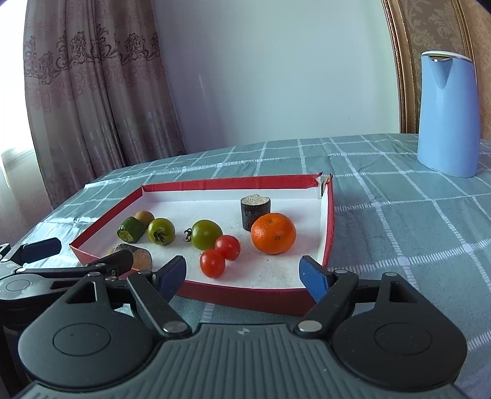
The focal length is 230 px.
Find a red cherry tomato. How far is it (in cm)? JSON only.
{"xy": [212, 261], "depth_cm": 20.9}
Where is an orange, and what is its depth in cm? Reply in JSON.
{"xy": [273, 233], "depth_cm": 21.6}
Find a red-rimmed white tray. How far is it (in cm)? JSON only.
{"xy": [256, 281], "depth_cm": 20.1}
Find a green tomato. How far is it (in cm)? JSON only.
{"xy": [161, 232], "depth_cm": 26.1}
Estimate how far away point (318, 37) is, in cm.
79.4
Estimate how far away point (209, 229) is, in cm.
24.3
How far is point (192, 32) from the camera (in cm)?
99.6
